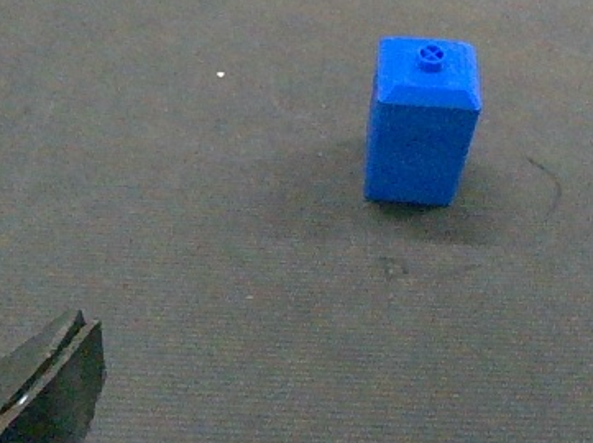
measured fingertip distance to the big blue container at pixel (424, 117) ... 0.19 m
